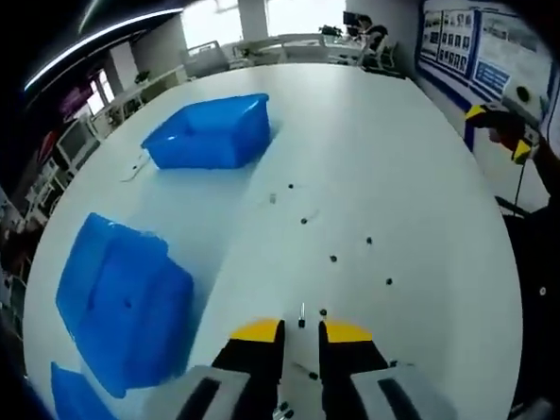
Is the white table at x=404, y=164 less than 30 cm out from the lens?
yep
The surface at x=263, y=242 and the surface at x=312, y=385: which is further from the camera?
surface at x=263, y=242
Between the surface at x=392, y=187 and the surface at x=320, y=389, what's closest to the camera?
surface at x=320, y=389
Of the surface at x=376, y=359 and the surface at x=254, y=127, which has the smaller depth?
surface at x=376, y=359
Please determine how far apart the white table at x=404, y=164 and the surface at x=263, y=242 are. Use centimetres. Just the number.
18.8
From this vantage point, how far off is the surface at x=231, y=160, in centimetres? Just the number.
21.7
